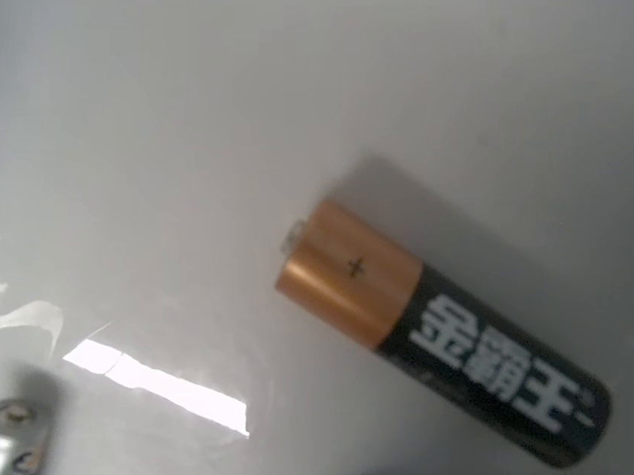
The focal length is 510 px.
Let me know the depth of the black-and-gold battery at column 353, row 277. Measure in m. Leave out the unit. 0.064
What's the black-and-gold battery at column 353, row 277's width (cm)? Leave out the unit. 1.3
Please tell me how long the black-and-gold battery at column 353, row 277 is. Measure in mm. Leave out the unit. 50
